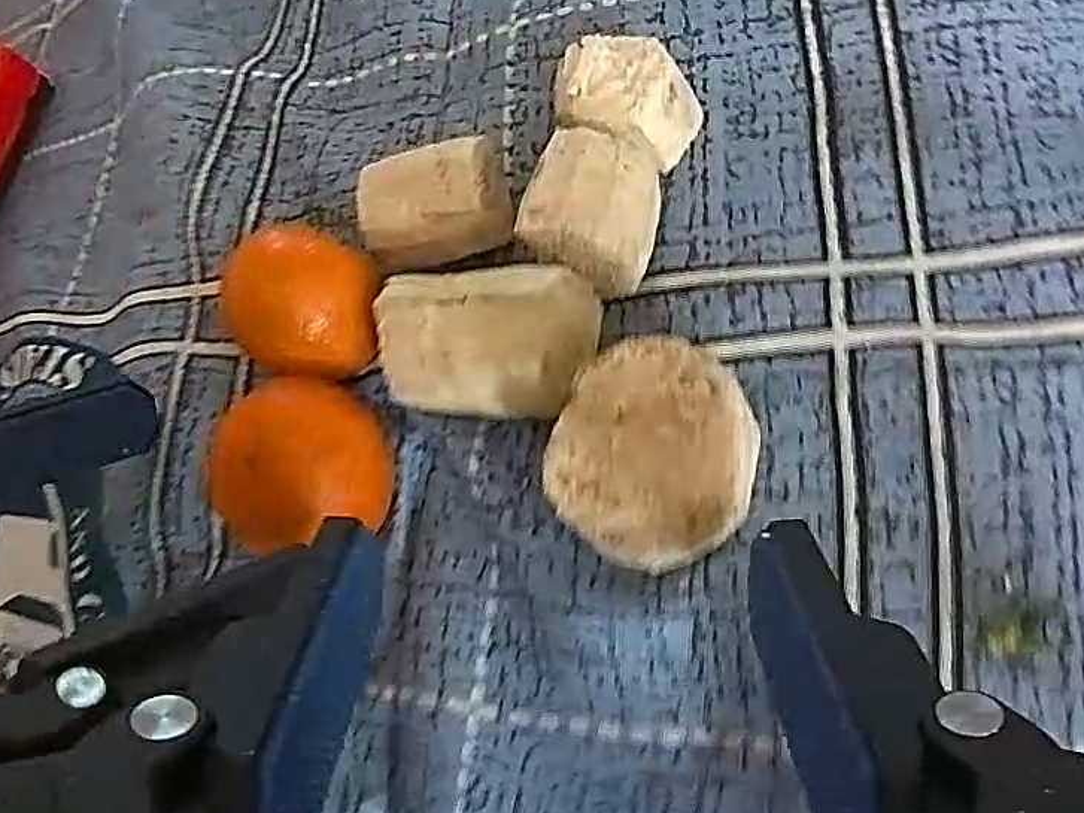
Q1. With zero at the image's left edge, would a horizontal ruler reading at the pale round chunk near column 655, row 437 exceed one at the orange fruit near column 298, row 451?
A1. Yes.

Q2. A vertical partition drawn in the image halfway between the orange fruit near column 298, row 451 and the pale round chunk near column 655, row 437 splits the picture in two. Which part holds the orange fruit near column 298, row 451: right or left?
A2. Left.

